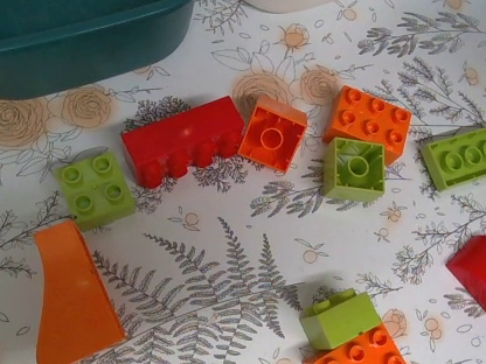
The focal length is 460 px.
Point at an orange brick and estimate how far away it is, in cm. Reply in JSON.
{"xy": [365, 118], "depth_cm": 28.0}
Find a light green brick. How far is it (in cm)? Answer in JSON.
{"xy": [460, 159], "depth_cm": 29.7}
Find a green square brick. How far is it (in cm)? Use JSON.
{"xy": [95, 188], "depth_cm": 23.6}
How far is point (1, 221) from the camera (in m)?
0.241
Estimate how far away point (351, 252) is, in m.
0.280
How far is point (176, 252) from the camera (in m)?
0.258
